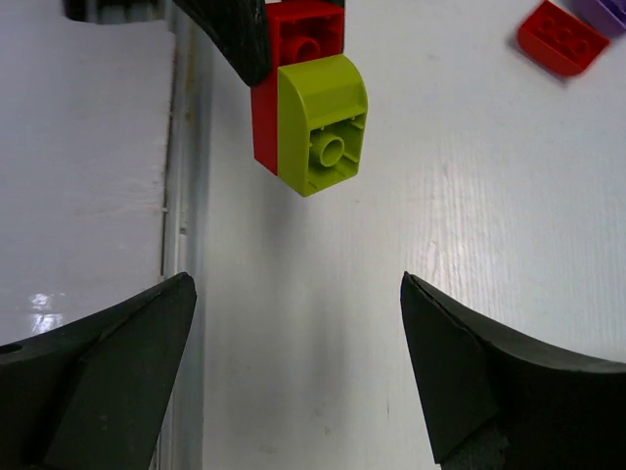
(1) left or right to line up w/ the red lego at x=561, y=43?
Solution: From what I can see, right.
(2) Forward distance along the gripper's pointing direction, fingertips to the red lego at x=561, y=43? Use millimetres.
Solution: Something like 230 mm.
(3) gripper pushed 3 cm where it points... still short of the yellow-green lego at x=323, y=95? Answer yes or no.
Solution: yes
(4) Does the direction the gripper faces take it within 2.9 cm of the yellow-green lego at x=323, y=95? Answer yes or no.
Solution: no
